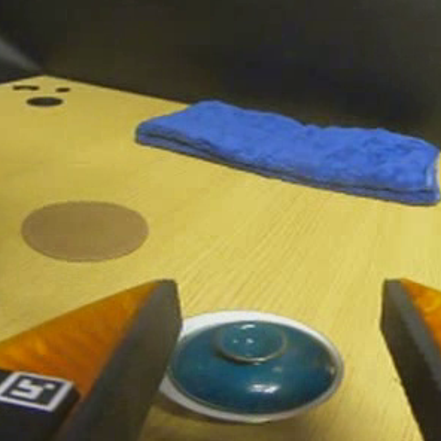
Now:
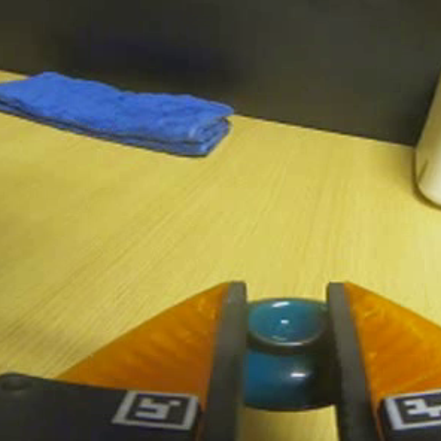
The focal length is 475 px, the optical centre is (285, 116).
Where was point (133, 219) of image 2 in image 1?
hidden
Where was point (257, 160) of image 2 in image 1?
out of view
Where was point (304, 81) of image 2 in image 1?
out of view
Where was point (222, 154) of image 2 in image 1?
out of view
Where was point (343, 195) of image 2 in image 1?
out of view
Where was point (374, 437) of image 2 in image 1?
on the gripper
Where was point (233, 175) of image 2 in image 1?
out of view
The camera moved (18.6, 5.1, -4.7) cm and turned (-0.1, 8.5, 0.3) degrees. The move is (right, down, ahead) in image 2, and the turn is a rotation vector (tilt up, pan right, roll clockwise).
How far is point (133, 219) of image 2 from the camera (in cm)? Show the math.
Same point in image 1: hidden, so can't triangulate
Depth ~ 36.6 cm
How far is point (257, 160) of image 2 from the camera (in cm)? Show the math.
Same point in image 1: out of view, so can't triangulate
Depth ~ 55.4 cm
